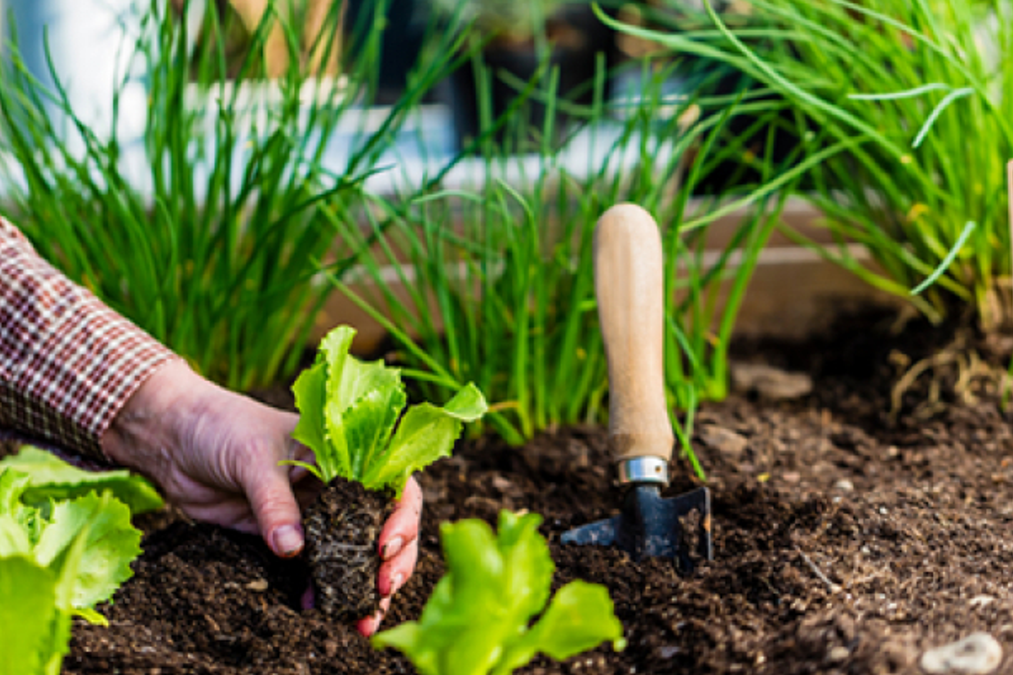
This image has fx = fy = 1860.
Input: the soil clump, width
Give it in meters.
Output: 0.033 metres
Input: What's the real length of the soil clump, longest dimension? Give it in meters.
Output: 0.066 metres
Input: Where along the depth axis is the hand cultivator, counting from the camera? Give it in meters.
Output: 0.880 metres
